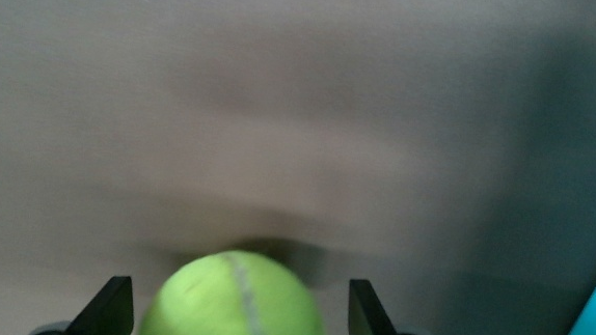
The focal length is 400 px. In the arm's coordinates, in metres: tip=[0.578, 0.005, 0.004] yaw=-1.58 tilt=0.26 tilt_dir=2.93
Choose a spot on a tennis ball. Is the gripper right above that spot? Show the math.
Tennis ball: pixel (232, 325)
Where the gripper would land: (245, 280)
Offset right in the image ~ 0.001 m
Offset up in the image ~ 0.021 m (measured parallel to the ground, though from here the point appears below the landing spot)
Image right, in the arm's axes = (cos(yaw), sin(yaw)) = (cos(-1.58), sin(-1.58)) = (-0.009, -1.000)
Image up, in the arm's axes = (-sin(yaw), cos(yaw)) = (1.000, -0.009)
Move = offset right * image right + offset up * image up = 0.001 * (-0.009, -1.000) + 0.021 * (1.000, -0.009) = (0.021, -0.001) m
Target = tip + move = (0.578, 0.005) + (0.021, -0.001) = (0.599, 0.004) m
Distance to move = sqrt(0.021**2 + (-0.001)**2) = 0.021 m
Lined up (within 0.02 m)? 0.021 >= 0.02, so no
